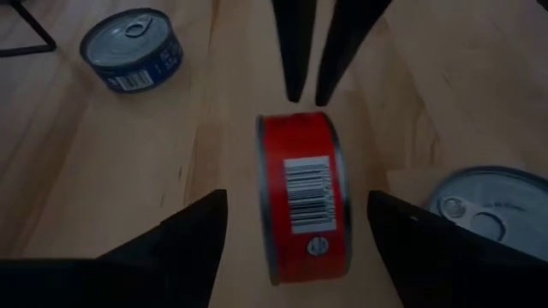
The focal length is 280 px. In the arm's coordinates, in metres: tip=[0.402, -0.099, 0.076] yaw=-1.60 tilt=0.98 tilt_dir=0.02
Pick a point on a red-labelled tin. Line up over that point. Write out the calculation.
Red-labelled tin: at (305, 198)
Spot straight below the gripper: (301, 204)
Offset right in the image ≈ 0.001 m
Offset up in the image ≈ 0.000 m
Image right, in the arm's axes = (cos(yaw), sin(yaw)) = (cos(-1.60), sin(-1.60)) = (-0.029, -1.000)
Image up, in the arm's axes = (-sin(yaw), cos(yaw)) = (1.000, -0.029)
Move = offset right * image right + offset up * image up = 0.001 * (-0.029, -1.000) + 0.000 * (1.000, -0.029) = (0.000, -0.001) m
Target = tip + move = (0.402, -0.099) + (0.000, -0.001) = (0.402, -0.100) m
Distance to move = sqrt(0.000^2 + (-0.001)^2) = 0.001 m
Already lined up (within 0.02 m)? 0.001 < 0.02, so yes
